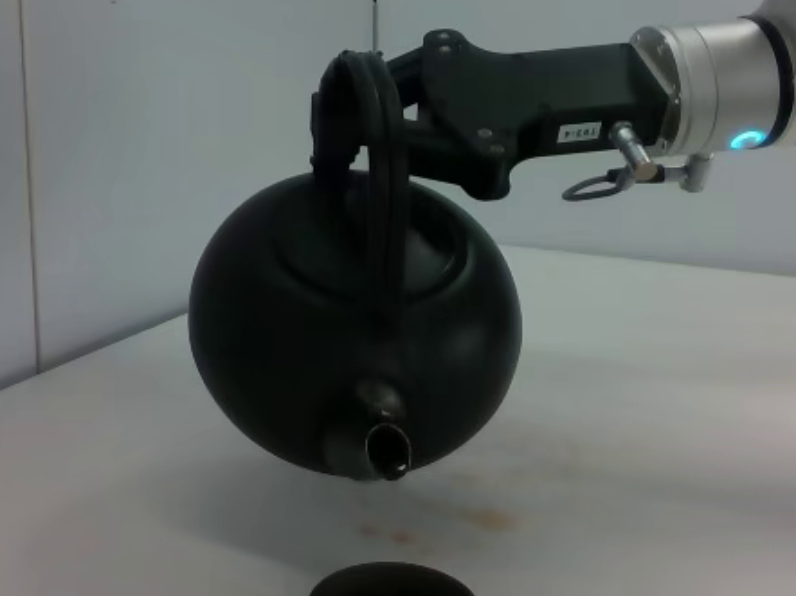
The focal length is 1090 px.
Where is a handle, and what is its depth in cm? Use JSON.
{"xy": [382, 200], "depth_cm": 36.7}
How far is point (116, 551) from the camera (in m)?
0.43
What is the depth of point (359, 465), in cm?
35.0
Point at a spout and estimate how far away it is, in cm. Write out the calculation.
Position in the image: (382, 452)
Opposite edges: (388, 422), (388, 478)
Size in the image = 478 - 422 = 56 px
Actual size ~ 1.7 cm
Depth = focal length * actual size / size in the image = 1090 * 1.7 / 56 = 33.1 cm
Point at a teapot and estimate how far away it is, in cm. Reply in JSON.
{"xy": [355, 319], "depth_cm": 36.8}
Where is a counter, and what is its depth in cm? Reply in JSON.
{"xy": [674, 452], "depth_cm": 50.1}
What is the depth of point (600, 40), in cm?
85.3
